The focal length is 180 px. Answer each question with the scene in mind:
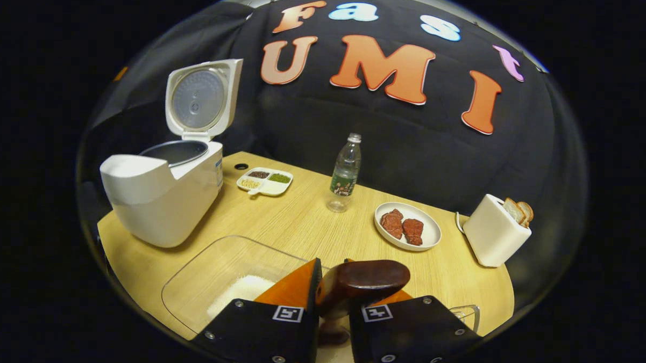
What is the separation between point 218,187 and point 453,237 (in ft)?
2.24

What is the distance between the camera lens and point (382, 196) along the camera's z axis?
0.58 meters

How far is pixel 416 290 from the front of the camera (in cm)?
21.7

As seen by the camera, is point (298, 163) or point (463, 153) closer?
point (463, 153)

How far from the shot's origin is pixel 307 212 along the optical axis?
430 millimetres

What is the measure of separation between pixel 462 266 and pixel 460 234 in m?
0.17

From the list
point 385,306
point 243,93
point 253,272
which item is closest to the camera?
point 385,306

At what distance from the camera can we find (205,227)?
0.30 metres

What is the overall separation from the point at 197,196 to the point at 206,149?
0.425ft

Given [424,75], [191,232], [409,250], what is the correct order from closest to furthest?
[191,232]
[409,250]
[424,75]

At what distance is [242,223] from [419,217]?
485 millimetres

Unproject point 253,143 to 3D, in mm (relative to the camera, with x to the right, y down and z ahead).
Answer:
(-393, -242, 887)

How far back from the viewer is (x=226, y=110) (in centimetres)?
34.0

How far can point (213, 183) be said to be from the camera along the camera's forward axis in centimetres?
35.7

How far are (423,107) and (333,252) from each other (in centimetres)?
59.1

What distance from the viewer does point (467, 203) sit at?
54.5cm

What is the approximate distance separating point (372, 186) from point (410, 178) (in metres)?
0.16

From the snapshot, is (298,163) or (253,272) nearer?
(253,272)

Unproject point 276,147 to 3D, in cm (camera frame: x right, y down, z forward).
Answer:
(-23.3, -19.2, 82.8)

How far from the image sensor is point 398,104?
0.52 m

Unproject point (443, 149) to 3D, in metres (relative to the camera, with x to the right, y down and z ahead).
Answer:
(0.442, -0.140, 0.511)

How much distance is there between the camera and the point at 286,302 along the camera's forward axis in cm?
7.4

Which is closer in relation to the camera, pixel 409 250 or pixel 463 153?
pixel 409 250
